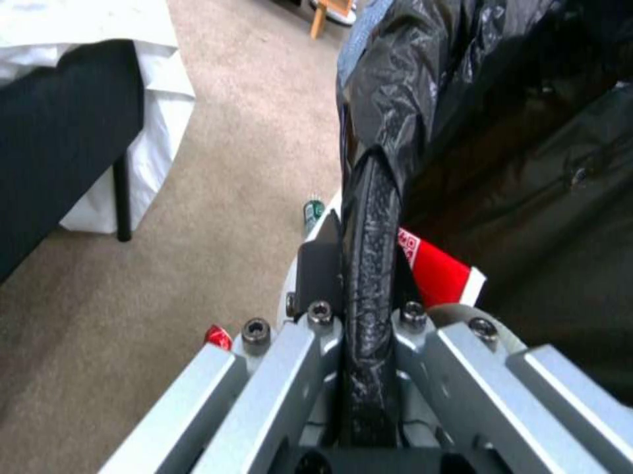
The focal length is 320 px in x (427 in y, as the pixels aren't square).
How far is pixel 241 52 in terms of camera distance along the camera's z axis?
1311 millimetres

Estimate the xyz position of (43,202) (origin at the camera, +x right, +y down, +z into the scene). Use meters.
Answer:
(-0.341, -0.030, 0.406)

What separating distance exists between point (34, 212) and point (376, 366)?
0.479 metres

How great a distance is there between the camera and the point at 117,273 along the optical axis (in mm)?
621

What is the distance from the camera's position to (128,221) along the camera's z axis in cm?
64.6

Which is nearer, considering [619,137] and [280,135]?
[619,137]

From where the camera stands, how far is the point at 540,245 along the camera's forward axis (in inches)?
7.69

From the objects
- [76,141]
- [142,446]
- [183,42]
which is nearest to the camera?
[142,446]

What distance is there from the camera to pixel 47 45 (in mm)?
319

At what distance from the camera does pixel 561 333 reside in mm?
194

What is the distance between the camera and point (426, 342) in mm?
85

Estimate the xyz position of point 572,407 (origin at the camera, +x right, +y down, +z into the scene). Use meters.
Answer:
(0.054, 0.027, 0.066)

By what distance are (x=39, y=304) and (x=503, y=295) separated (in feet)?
2.241

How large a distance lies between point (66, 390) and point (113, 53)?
1.256 ft

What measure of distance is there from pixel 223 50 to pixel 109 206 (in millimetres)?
828

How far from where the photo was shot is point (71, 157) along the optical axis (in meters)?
0.422

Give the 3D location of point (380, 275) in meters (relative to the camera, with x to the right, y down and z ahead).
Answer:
(0.019, 0.009, 0.091)

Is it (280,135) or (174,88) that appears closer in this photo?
(174,88)

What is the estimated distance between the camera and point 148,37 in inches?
16.09

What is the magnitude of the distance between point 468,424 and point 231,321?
0.615 meters

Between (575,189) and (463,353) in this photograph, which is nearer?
(463,353)

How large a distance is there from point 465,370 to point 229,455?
51 mm

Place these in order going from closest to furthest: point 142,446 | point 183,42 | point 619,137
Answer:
point 142,446, point 619,137, point 183,42
